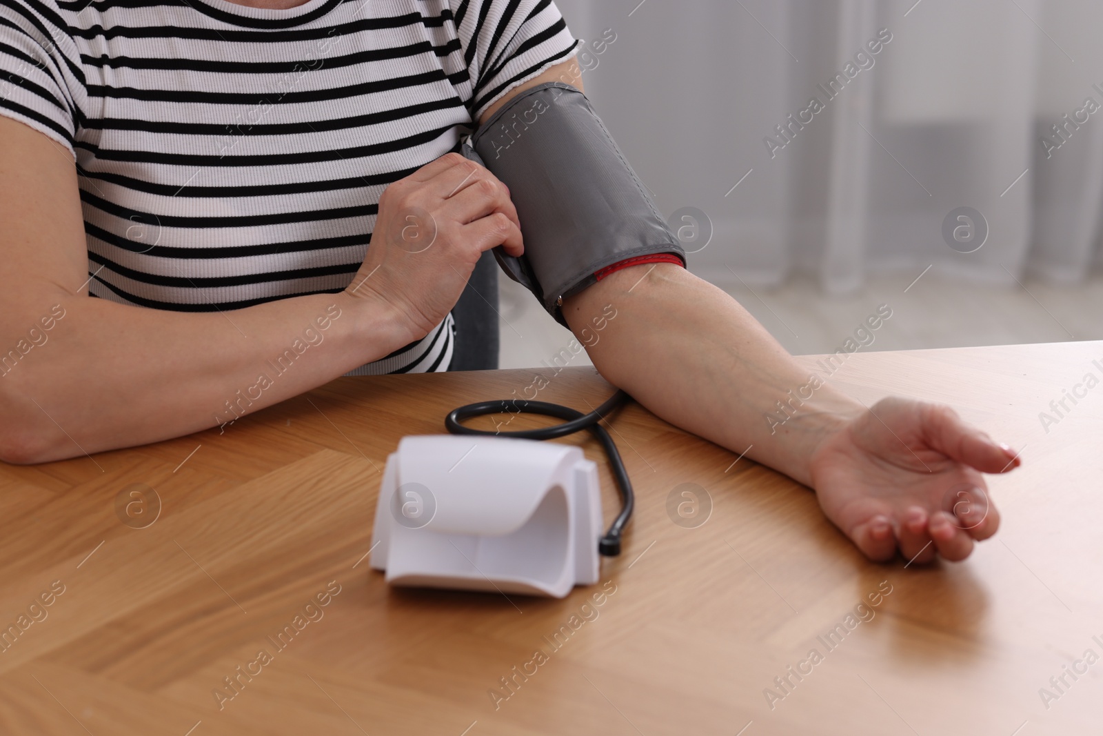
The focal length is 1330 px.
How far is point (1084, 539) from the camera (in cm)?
67.8
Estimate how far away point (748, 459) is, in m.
0.782
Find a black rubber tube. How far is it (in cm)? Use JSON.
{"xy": [555, 432], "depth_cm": 79.4}
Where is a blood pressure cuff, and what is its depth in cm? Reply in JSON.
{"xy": [567, 194], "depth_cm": 88.9}
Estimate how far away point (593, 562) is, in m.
0.647
